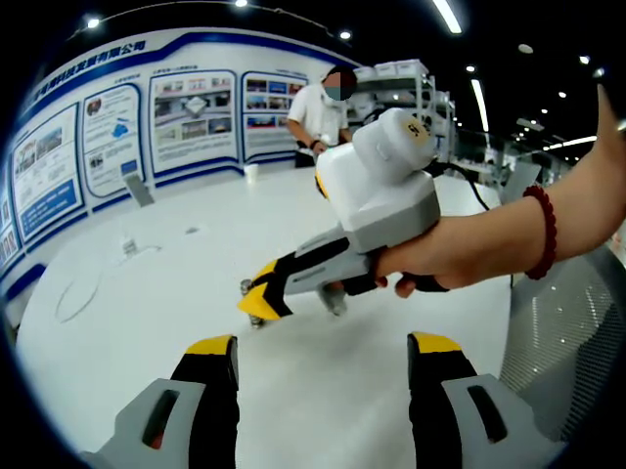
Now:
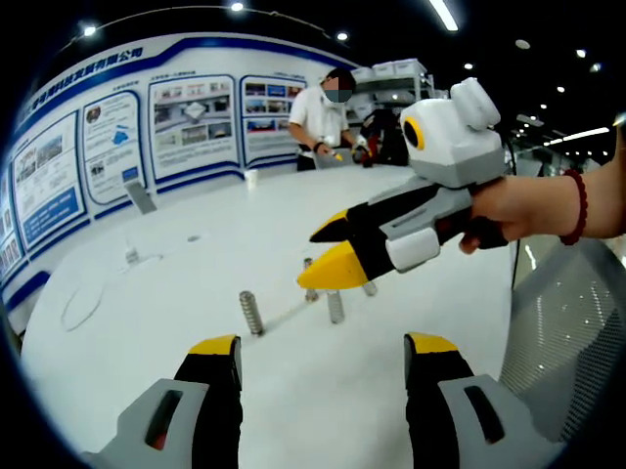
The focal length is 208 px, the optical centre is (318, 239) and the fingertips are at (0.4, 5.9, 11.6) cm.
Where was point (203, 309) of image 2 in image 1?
[201, 301]
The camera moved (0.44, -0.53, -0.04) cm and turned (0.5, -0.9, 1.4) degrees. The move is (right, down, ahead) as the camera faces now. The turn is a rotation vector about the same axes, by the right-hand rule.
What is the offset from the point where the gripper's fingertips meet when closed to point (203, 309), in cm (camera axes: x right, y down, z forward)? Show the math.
Match in image 1: (201, 301)
Lens distortion: too large to triangulate
Estimated depth ≈ 24.0 cm
Right of the camera ≈ -15.6 cm
Down from the camera ≈ 9.4 cm
From the fingertips = (right, down, depth) - fingertips = (-15.6, 9.4, 24.0) - (0.4, 5.9, 11.6) = (-16.0, 3.5, 12.4) cm
Would closing now pinch that exact spot? no
